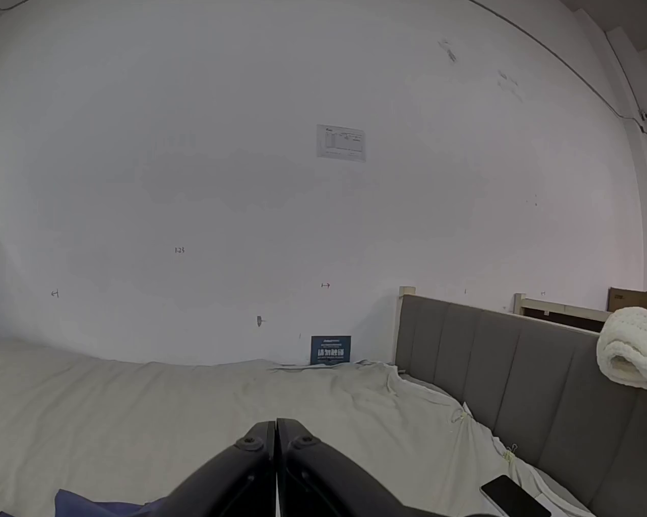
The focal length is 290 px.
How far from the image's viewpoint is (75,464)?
0.993 ft

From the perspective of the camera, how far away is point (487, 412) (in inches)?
22.85

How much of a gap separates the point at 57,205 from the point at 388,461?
1585 millimetres

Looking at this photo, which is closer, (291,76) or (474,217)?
(291,76)

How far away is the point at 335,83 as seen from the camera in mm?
1264

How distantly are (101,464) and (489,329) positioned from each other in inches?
36.70

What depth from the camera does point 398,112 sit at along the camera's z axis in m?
1.330

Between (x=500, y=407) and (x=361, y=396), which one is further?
(x=361, y=396)

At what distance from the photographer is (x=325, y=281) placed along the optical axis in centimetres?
121.1

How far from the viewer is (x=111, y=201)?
1009mm

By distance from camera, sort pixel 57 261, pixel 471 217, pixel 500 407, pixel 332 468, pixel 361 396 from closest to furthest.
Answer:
pixel 332 468, pixel 500 407, pixel 361 396, pixel 57 261, pixel 471 217

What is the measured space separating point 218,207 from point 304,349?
2.273 ft

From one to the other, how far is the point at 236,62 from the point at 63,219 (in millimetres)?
1095

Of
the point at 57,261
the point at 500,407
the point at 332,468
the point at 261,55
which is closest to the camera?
the point at 332,468

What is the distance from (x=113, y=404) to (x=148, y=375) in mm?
253

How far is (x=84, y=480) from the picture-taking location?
0.896 feet

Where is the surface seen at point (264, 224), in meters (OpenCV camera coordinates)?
(-0.240, -0.143, 1.161)

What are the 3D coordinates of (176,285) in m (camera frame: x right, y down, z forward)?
(-0.594, 0.098, 1.066)

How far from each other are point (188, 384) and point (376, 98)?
58.63 inches

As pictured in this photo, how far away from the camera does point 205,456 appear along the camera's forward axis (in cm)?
44.8

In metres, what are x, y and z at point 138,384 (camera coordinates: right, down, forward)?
(-0.582, 0.392, 0.724)

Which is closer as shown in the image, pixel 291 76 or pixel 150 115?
pixel 150 115

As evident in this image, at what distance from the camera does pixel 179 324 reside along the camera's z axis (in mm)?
1060
